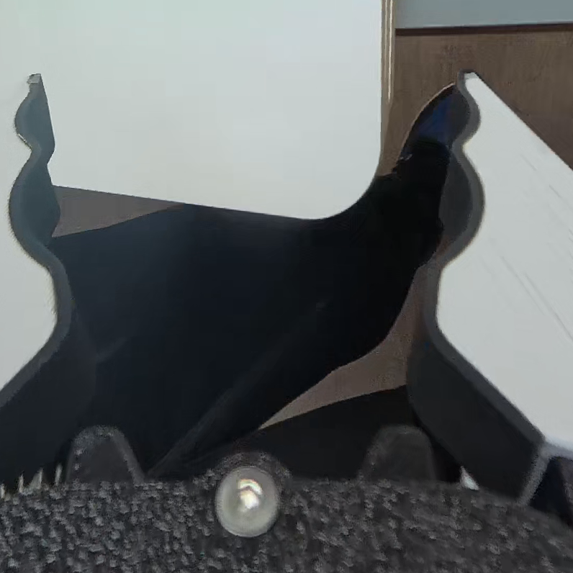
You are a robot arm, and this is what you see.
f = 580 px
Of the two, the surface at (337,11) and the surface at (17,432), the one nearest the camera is the surface at (17,432).
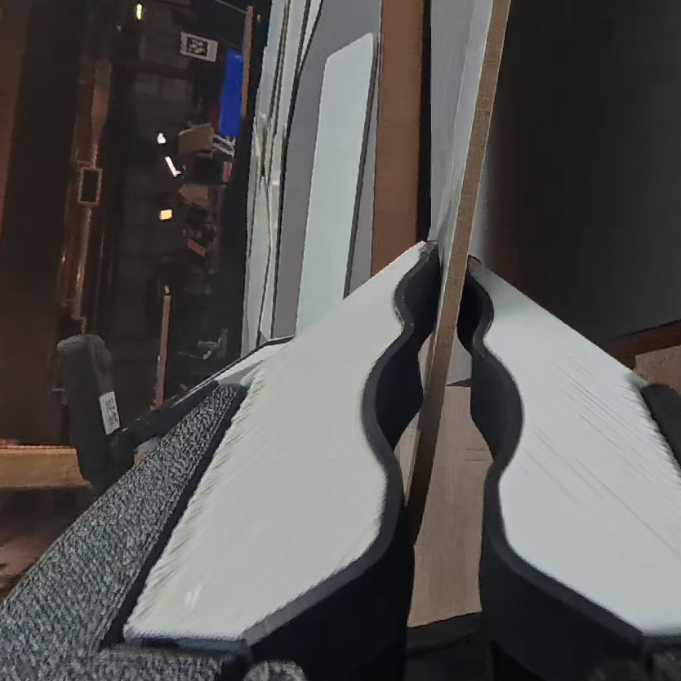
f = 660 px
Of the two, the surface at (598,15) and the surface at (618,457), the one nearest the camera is the surface at (618,457).
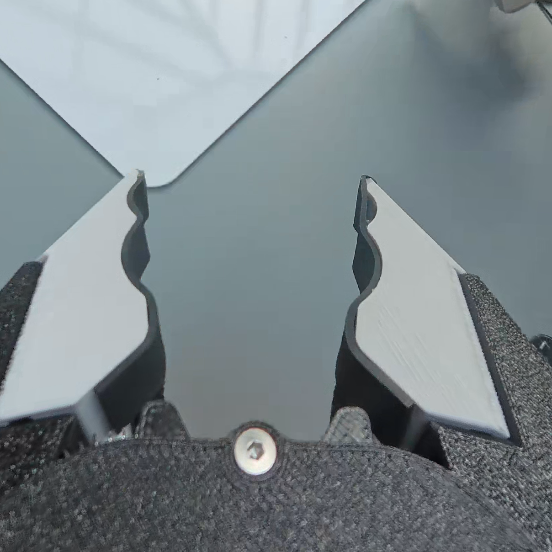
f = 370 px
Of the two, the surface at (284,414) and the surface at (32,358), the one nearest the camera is the surface at (32,358).
